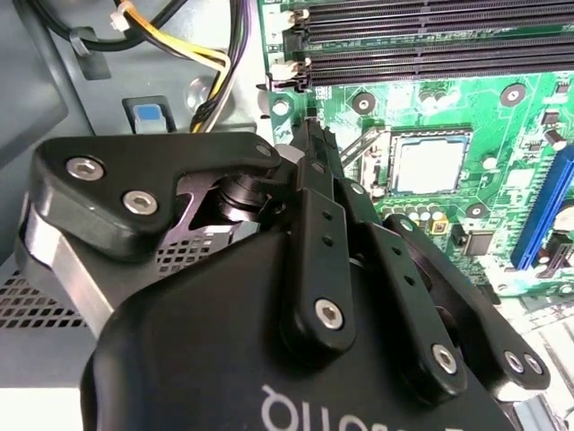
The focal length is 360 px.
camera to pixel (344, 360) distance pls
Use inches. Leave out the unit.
2.8
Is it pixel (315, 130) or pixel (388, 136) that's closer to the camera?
pixel (315, 130)
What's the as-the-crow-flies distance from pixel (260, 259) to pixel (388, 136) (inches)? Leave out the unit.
5.5
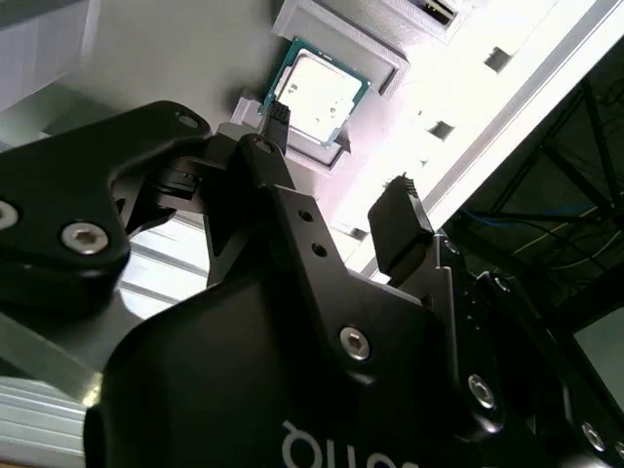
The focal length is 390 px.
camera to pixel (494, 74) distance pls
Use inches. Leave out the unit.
7.1
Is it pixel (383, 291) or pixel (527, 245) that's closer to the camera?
pixel (383, 291)
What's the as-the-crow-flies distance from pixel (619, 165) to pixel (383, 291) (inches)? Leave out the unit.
55.1
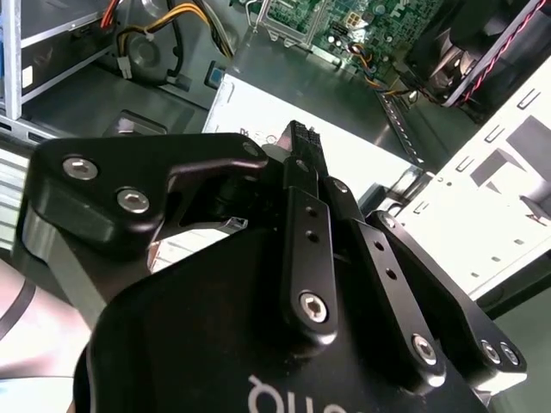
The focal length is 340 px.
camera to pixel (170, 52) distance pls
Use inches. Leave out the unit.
12.9
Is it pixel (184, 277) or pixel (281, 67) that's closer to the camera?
pixel (184, 277)
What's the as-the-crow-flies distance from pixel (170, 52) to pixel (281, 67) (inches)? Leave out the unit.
5.7
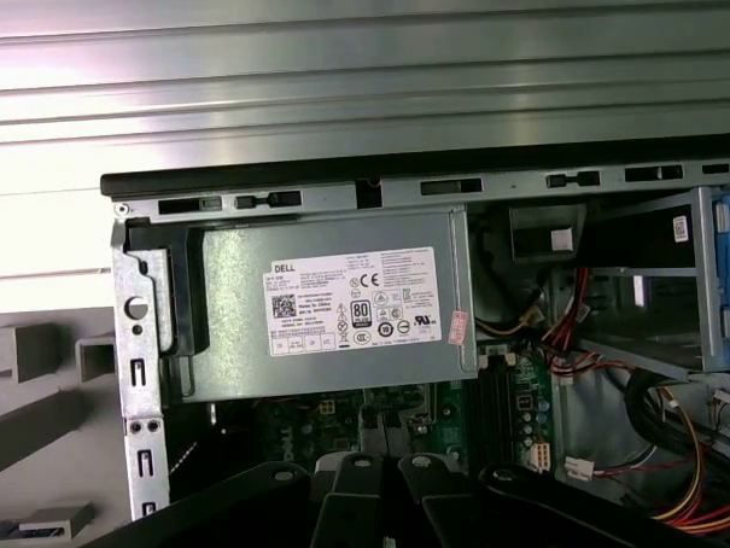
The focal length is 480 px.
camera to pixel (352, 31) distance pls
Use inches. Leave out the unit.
14.7
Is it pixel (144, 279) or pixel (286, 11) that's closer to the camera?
pixel (144, 279)
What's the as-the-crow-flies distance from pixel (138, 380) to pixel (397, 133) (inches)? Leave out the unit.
10.4
